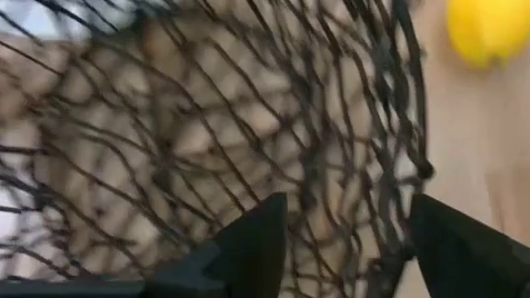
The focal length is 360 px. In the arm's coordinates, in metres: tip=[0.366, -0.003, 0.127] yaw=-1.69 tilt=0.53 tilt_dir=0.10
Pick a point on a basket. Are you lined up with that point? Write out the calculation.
Basket: at (192, 77)
Where the gripper would land: (359, 208)
Gap right in the image ~ -0.112 m
Gap up in the image ~ 0.089 m
Image right, in the arm's axes = (cos(yaw), sin(yaw)) = (cos(-1.69), sin(-1.69)) = (-0.119, -0.993)
Image up, in the arm's axes = (-sin(yaw), cos(yaw)) = (0.993, -0.119)
Move = gap right * image right + gap up * image up = -0.112 * (-0.119, -0.993) + 0.089 * (0.993, -0.119) = (0.102, 0.101) m
New position = tip + move = (0.366, -0.003) + (0.102, 0.101) = (0.468, 0.098) m
Distance to move = sqrt(0.102**2 + 0.101**2) = 0.144 m
Lined up (within 0.02 m)? 0.144 >= 0.02, so no
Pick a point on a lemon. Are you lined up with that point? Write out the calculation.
Lemon: at (496, 8)
Where the gripper would land: (359, 208)
Gap right in the image ~ 0.074 m
Gap up in the image ~ 0.102 m
Image right, in the arm's axes = (cos(yaw), sin(yaw)) = (cos(-1.69), sin(-1.69)) = (-0.119, -0.993)
Image up, in the arm's axes = (-sin(yaw), cos(yaw)) = (0.993, -0.119)
Move = gap right * image right + gap up * image up = 0.074 * (-0.119, -0.993) + 0.102 * (0.993, -0.119) = (0.092, -0.086) m
New position = tip + move = (0.366, -0.003) + (0.092, -0.086) = (0.458, -0.089) m
Distance to move = sqrt(0.092**2 + (-0.086)**2) = 0.126 m
Lined up (within 0.02 m)? 0.126 >= 0.02, so no
